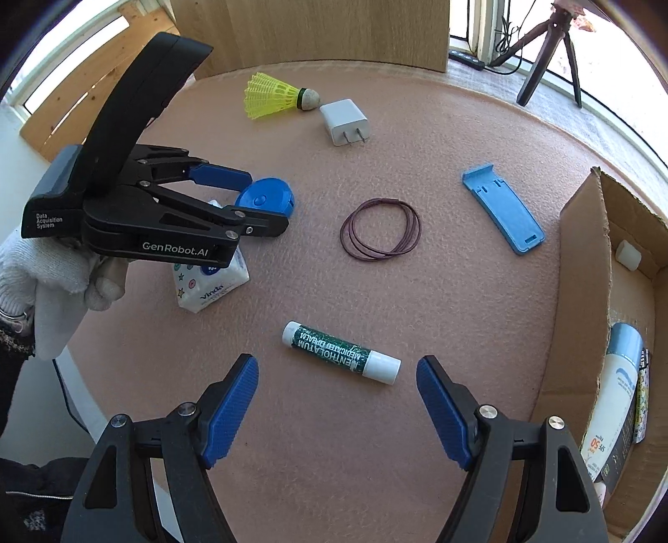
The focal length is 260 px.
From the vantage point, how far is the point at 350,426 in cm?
14.0

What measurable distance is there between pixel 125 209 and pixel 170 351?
0.440 feet

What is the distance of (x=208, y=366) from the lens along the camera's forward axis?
0.549 ft

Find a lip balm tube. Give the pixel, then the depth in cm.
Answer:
(340, 352), 14.1 cm

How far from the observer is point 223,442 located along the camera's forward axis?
0.229 ft

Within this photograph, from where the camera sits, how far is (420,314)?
154 millimetres

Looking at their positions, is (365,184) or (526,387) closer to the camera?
(526,387)

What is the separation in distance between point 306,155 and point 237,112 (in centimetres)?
17.0

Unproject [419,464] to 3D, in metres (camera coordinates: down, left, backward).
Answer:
(0.106, -0.051, -0.124)

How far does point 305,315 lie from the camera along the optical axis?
16.7cm

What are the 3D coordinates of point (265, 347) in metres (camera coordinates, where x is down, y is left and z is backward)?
(0.039, 0.046, -0.165)

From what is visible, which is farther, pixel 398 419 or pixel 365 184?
pixel 365 184

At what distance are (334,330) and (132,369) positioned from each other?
19.8cm

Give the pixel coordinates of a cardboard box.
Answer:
(585,292)

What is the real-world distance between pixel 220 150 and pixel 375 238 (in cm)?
21.7

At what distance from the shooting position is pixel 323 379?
15.2 centimetres

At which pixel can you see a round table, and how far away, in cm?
(417, 417), 13.4 cm

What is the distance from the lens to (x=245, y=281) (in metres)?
0.177

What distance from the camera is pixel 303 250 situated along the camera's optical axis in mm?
182

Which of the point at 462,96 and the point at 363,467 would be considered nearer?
the point at 363,467
